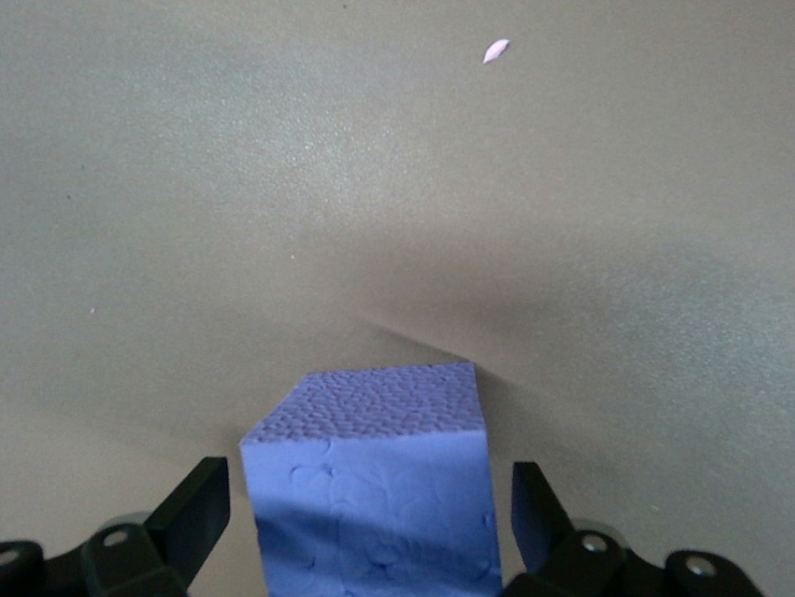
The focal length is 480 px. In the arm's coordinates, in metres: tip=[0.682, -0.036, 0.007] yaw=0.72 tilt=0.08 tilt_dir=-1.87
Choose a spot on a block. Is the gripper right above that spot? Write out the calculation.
Block: pixel (374, 485)
Spot straight below the gripper: (371, 486)
Error right in the picture ≈ 0.008 m
Error up in the picture ≈ 0.026 m
Picture right, in the arm's axes = (cos(yaw), sin(yaw)) = (cos(0.72), sin(0.72)) = (0.752, 0.659)
Picture up, in the arm's axes = (-sin(yaw), cos(yaw)) = (-0.659, 0.752)
Move = error right * picture right + error up * picture up = 0.008 * (0.752, 0.659) + 0.026 * (-0.659, 0.752) = (-0.011, 0.025) m
Goal = tip + move = (0.682, -0.036) + (-0.011, 0.025) = (0.671, -0.011) m
Distance to move = sqrt((-0.011)^2 + 0.025^2) = 0.027 m
Lined up (within 0.02 m)? 0.027 >= 0.02, so no
